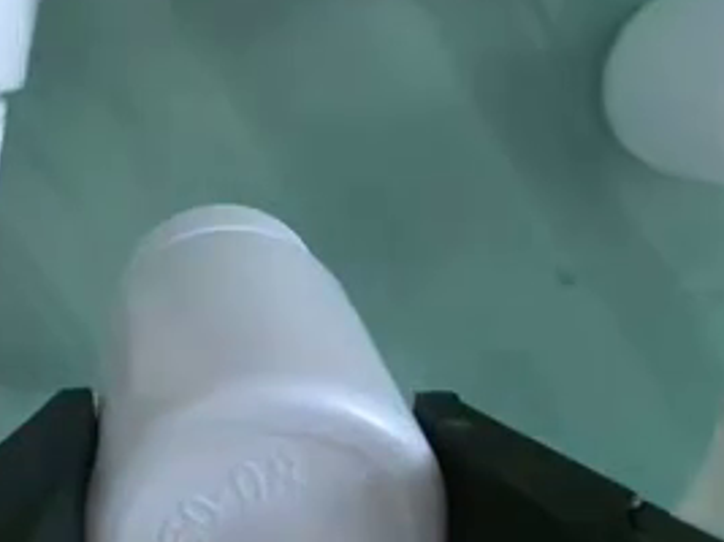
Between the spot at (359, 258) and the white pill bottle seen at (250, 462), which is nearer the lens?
the white pill bottle seen at (250, 462)

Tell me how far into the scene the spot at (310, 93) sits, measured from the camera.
about 19.3 centimetres

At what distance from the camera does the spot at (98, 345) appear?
about 19.5 centimetres

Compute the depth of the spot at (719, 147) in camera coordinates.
about 16.5 centimetres

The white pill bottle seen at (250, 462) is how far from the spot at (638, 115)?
about 13.5 centimetres

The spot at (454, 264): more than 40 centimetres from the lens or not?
no

